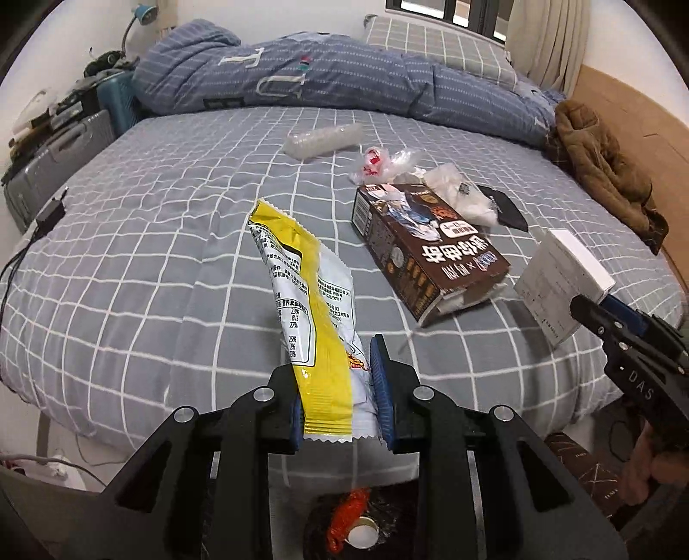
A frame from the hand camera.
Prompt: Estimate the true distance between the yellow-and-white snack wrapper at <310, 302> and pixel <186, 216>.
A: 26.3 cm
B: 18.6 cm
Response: A: 26.3 cm

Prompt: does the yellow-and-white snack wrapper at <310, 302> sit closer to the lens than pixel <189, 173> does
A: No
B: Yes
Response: B: Yes

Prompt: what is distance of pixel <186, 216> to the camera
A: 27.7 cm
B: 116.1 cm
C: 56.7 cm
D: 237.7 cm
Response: A: 27.7 cm

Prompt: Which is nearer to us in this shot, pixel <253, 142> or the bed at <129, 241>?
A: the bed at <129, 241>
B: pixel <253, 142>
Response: A: the bed at <129, 241>

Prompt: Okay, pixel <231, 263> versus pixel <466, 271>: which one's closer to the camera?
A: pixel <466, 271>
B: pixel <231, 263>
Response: A: pixel <466, 271>

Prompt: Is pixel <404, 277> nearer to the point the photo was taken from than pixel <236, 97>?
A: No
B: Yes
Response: B: Yes

